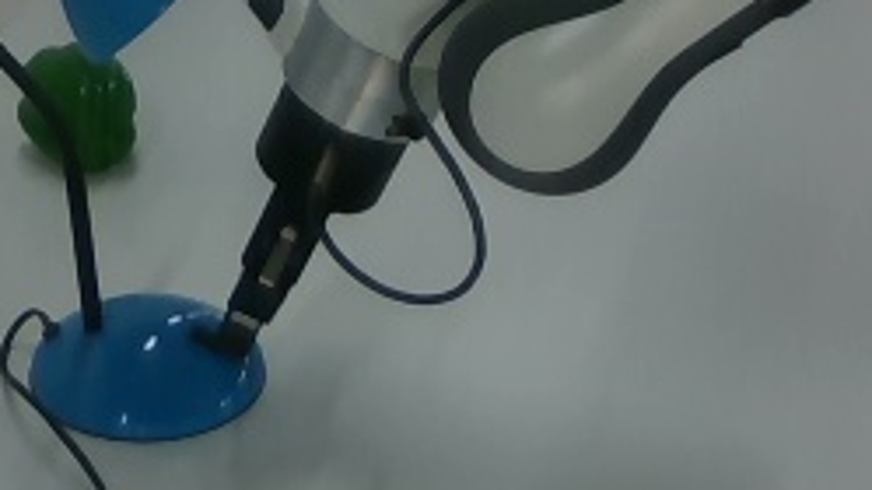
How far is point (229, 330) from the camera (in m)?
1.22
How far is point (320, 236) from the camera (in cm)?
116.3
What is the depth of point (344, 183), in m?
1.12
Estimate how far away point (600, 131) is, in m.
0.96
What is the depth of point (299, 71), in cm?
109.8
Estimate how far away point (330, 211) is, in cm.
113.4
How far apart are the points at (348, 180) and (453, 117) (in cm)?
12.8
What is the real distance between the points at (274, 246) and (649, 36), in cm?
26.8
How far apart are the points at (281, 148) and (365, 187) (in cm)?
4.9
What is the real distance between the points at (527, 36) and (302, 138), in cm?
18.8
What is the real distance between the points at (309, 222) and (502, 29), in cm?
20.6
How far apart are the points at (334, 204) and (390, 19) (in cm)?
11.4
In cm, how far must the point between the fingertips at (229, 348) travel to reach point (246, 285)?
10.4
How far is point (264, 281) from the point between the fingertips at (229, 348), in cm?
10.8
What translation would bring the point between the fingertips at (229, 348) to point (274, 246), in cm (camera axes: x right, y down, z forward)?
2.0, -5.0, -9.7
